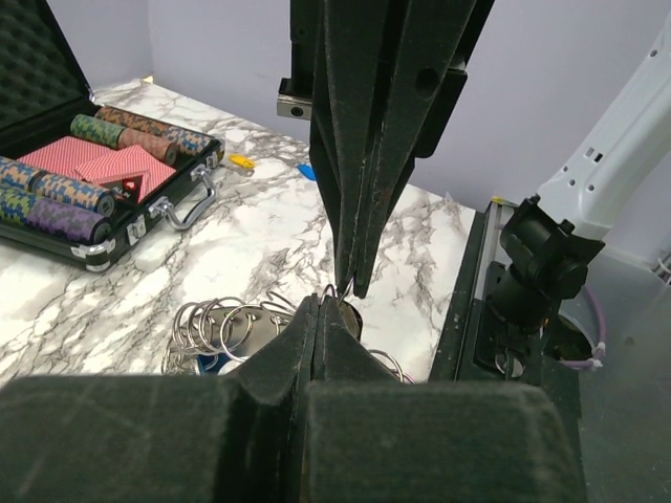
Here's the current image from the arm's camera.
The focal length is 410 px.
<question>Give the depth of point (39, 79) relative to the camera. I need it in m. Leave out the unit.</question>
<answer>0.549</answer>
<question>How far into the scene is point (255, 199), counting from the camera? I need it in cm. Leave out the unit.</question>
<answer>57.9</answer>
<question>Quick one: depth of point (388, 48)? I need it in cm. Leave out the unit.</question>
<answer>13.1</answer>
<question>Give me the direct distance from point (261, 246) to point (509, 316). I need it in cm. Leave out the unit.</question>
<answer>30.4</answer>
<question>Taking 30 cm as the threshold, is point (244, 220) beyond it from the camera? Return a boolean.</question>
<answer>True</answer>
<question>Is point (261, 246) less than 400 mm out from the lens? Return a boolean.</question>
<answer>False</answer>
